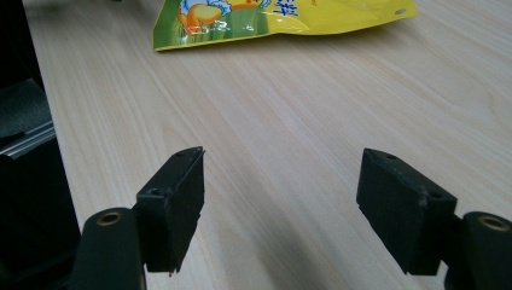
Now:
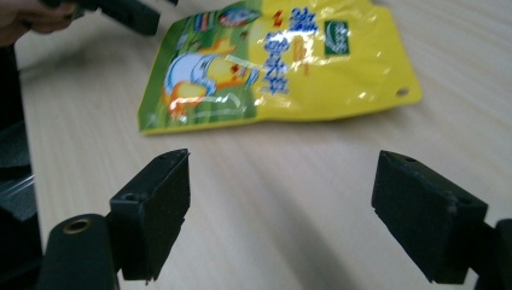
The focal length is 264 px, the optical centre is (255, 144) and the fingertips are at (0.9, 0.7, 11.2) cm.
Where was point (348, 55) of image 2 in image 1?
out of view
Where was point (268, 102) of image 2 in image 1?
[279, 21]
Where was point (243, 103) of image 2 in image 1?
[256, 22]
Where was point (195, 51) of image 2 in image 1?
out of view
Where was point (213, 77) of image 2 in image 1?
[227, 1]
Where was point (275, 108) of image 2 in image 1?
[286, 26]
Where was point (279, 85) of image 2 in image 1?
[289, 9]
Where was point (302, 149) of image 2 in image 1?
[308, 63]
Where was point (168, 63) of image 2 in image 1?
out of view
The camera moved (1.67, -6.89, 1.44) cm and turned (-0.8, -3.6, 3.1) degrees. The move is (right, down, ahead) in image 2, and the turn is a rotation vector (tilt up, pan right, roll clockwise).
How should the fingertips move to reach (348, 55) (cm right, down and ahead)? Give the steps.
Match in image 1: out of view, so can't triangulate
Depth: about 19.4 cm
Right of the camera = (x - centre x) * depth / focal length = (348 - 255) * 19.4 / 264 = 6.8 cm
Down from the camera = (y - centre y) * depth / focal length = (55 - 144) * 19.4 / 264 = -6.5 cm
From the fingertips = (right, down, depth) - fingertips = (6.8, -6.5, 19.4) - (0.9, 0.7, 11.2) = (5.9, -7.2, 8.2) cm
Would the fingertips close on that exact spot? no
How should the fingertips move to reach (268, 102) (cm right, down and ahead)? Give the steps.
Match in image 1: (279, 21)
Lens distortion: small
Without the rotation = (279, 21) rotated by (0.8, 3.6, -3.1) degrees = (289, 14)
Shift in y = 14 - 102 = -88 px
Pixels from centre = 14 - 144 = -130 px
Depth = (focal length * move down - pixels from centre * move ahead) / shift = (264 * (-6.89) - (-130) * 1.44) / (-88) = (-1818.96 - (-187.2)) / (-88) = -1631.76 / (-88) = 18.5 cm
Right of the camera = (x - centre x) * depth / focal length = (268 - 255) * 18.5 / 264 = 0.9 cm
Down from the camera = (y - centre y) * depth / focal length = (102 - 144) * 18.5 / 264 = -2.9 cm
From the fingertips = (right, down, depth) - fingertips = (0.9, -2.9, 18.5) - (0.9, 0.7, 11.2) = (0.0, -3.6, 7.3) cm
Would the fingertips close on that exact spot? no
